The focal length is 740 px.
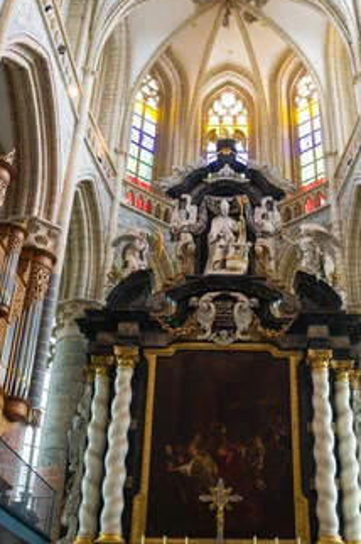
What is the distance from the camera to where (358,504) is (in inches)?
543

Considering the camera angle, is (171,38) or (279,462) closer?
(279,462)

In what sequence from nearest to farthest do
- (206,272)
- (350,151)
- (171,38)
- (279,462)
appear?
1. (279,462)
2. (206,272)
3. (350,151)
4. (171,38)

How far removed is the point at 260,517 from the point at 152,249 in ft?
36.2

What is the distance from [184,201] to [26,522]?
938 centimetres

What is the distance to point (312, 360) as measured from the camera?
15103 mm

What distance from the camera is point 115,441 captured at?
14.5 m

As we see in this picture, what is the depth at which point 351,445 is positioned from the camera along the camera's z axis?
14.3 m

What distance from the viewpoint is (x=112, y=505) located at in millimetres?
13880

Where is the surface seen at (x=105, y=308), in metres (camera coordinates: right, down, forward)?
(-1.60, 0.77, 16.05)

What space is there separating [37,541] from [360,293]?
11341mm

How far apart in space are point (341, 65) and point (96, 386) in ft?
47.4

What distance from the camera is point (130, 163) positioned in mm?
24858

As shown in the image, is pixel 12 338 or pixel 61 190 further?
pixel 61 190

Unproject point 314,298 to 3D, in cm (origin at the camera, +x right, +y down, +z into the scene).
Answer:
(298, 58, 1633)

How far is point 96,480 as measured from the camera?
14388 millimetres

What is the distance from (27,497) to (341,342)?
6894 millimetres

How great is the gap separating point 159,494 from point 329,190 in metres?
11.5

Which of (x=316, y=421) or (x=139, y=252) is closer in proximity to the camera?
(x=316, y=421)

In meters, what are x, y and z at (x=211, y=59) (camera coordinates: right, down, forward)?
(1.17, -7.96, 27.49)

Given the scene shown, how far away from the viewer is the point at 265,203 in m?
18.3

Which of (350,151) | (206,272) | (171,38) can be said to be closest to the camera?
(206,272)

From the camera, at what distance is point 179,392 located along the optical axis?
15158 millimetres
